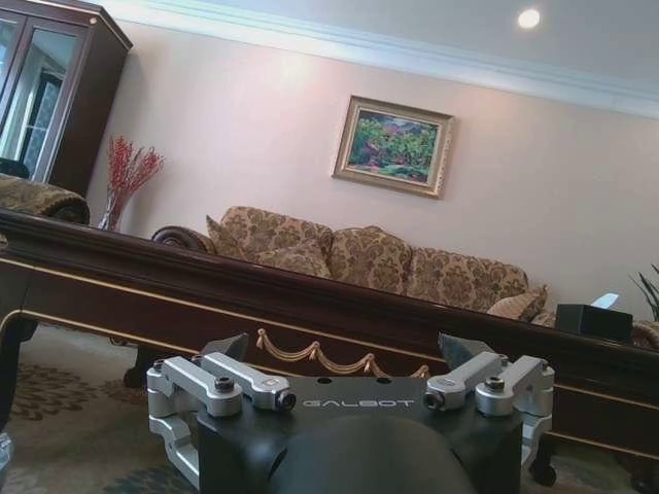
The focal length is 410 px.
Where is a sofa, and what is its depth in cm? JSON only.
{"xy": [360, 258], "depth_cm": 262.3}
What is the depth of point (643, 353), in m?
0.761
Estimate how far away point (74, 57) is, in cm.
273.8
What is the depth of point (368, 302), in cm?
78.7
